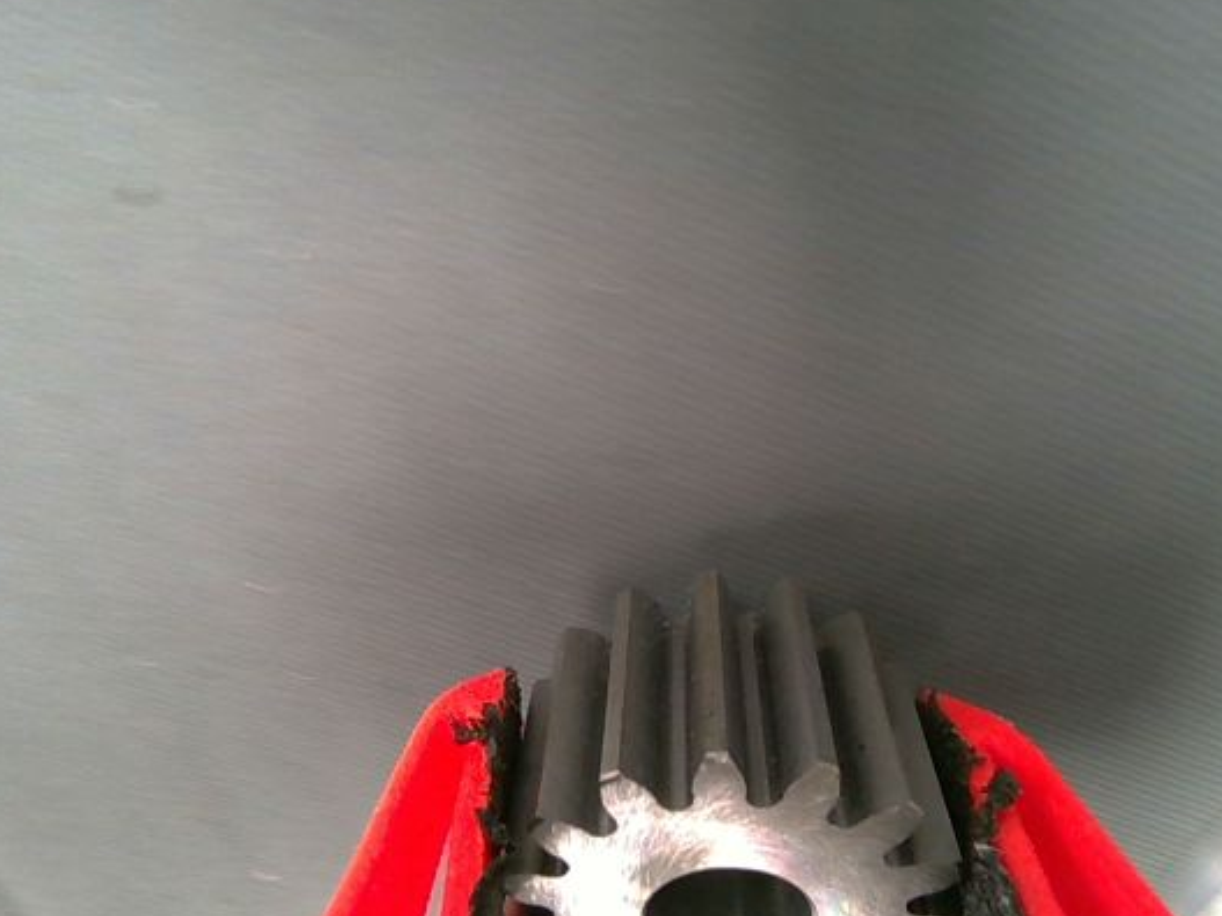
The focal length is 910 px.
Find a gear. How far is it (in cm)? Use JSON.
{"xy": [733, 822], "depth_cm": 7.3}
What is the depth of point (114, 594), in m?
0.10
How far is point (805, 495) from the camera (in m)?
0.10
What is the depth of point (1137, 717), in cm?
11.0
